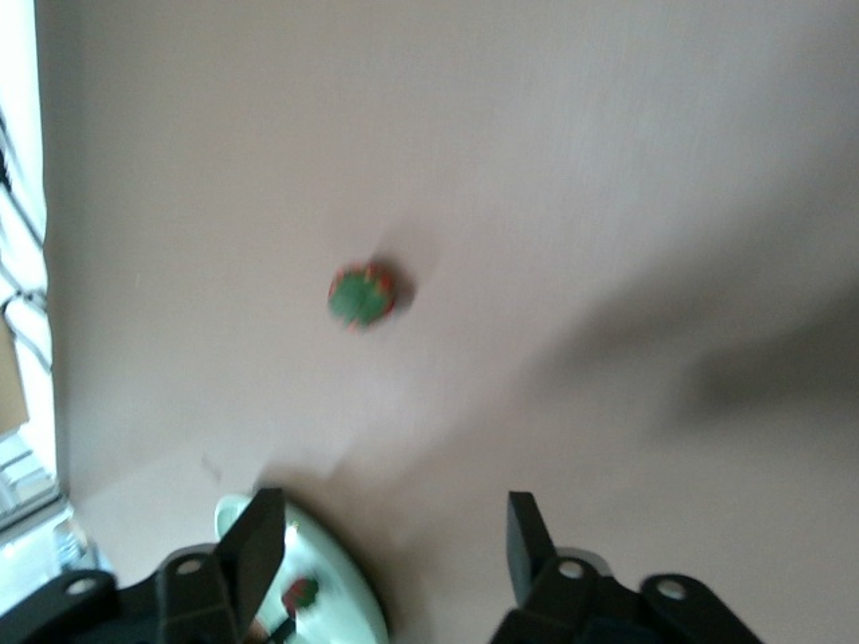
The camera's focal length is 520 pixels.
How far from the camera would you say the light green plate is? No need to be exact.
About 38 centimeters.
